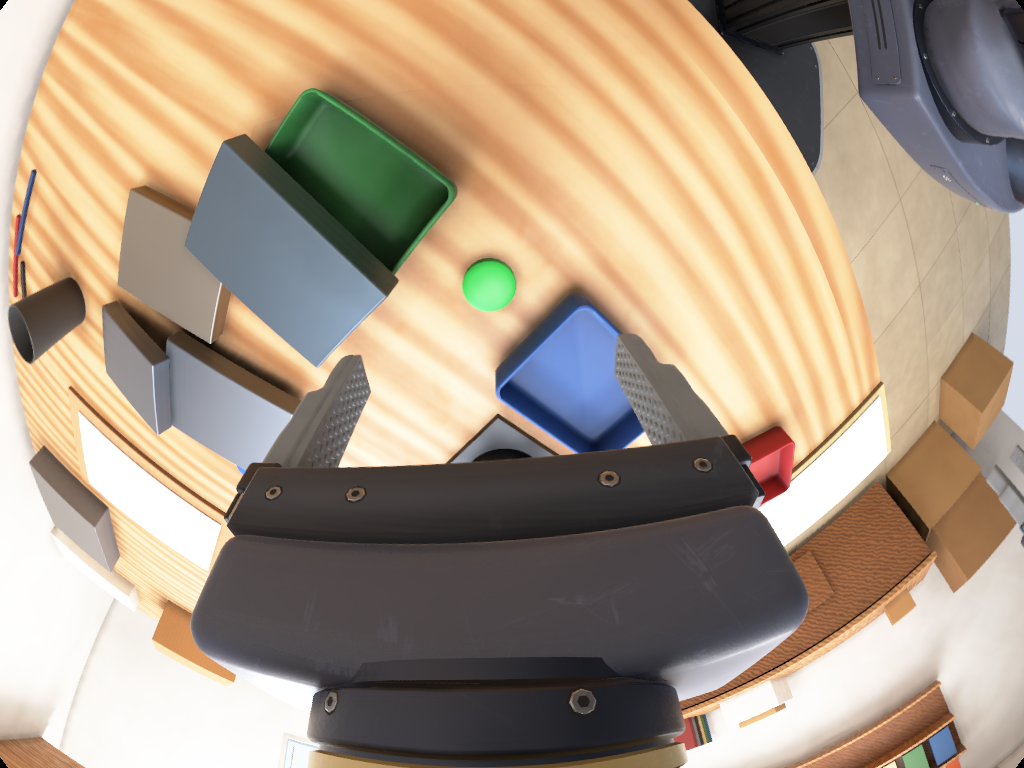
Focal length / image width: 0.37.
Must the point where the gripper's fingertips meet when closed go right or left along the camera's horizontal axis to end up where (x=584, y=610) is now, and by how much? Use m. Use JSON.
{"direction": "right", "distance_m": 0.020}

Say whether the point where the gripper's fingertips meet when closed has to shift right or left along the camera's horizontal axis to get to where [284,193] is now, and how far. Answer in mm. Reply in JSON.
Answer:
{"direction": "left", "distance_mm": 122}

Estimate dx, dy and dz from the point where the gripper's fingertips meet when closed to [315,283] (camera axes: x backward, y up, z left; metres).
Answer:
(-0.049, 0.054, 0.113)

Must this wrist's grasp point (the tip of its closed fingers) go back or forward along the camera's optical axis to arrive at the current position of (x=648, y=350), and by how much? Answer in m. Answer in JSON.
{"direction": "back", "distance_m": 0.020}

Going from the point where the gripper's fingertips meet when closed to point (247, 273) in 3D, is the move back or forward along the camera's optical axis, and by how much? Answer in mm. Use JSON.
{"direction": "forward", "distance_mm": 47}

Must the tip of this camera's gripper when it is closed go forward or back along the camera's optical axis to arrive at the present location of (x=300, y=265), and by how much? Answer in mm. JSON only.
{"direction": "forward", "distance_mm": 41}

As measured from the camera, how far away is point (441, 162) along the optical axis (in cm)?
23.1

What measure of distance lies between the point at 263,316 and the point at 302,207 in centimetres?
9.6

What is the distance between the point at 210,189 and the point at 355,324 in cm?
14.0

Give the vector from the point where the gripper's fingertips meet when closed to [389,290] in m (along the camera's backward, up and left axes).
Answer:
(-0.055, 0.047, 0.064)

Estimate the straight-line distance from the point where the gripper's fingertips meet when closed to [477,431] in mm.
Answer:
198

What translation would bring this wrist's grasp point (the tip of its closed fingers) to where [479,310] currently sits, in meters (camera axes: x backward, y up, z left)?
(-0.128, 0.048, 0.015)

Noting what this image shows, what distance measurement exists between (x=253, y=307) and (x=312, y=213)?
0.309 feet

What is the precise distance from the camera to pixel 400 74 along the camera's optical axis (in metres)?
0.193

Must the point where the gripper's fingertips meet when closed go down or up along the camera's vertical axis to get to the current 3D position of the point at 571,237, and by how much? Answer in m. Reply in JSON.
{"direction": "up", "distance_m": 0.099}

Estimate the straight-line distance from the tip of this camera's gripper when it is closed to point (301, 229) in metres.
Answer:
0.141

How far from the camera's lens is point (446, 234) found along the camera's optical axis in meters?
0.259

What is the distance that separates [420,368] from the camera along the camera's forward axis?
0.315 metres

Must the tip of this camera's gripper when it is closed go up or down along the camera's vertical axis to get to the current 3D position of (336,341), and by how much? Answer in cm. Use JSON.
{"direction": "up", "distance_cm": 2.0}

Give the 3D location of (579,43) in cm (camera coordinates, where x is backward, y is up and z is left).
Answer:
(-18.7, 23.5, -4.7)
